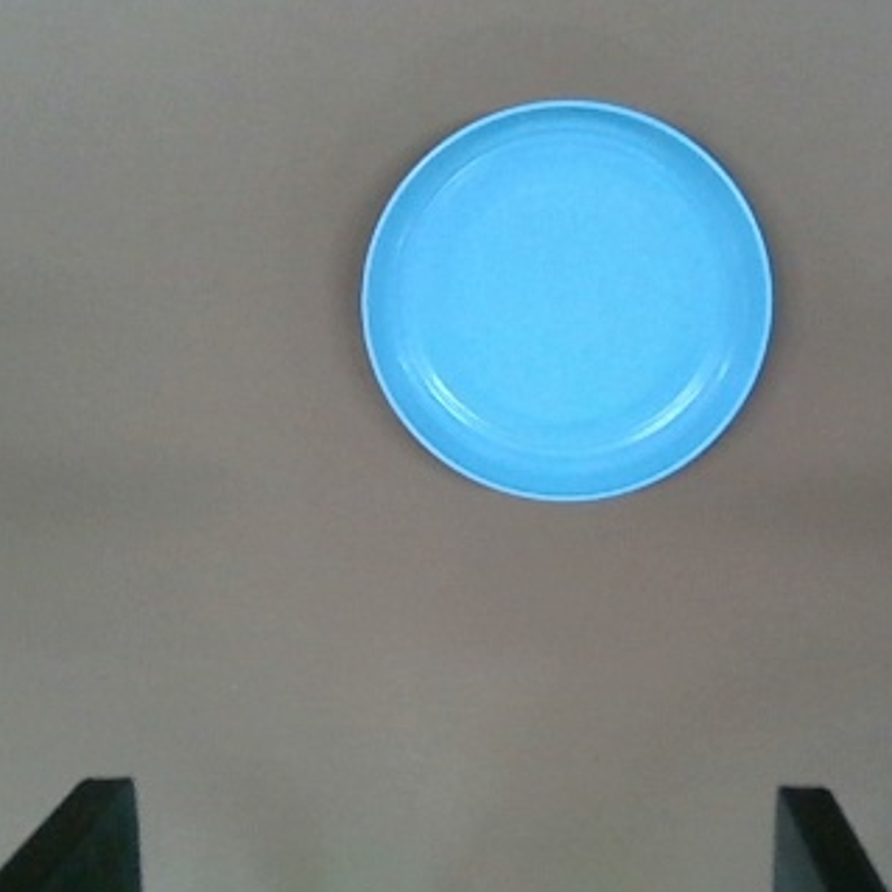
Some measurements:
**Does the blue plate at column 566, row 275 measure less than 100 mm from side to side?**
no

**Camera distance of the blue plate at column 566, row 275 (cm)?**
approx. 53.7 cm

